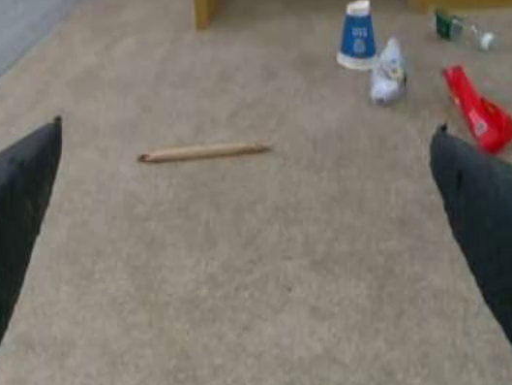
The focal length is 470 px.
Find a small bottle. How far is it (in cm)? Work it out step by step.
Location: (453, 28)
Opposite edges: (435, 21), (493, 42)
Size in pixels = sqrt((493 - 435)^2 + (42 - 21)^2) = 62 px
Real size: about 14.6 cm
Distance from the camera = focal length * real size / size in pixels = 470 * 14.6 / 62 = 110.7 cm
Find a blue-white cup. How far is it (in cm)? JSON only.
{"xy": [356, 55], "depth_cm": 115.6}
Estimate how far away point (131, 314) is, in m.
0.676
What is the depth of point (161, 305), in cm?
68.2
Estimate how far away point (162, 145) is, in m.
1.006
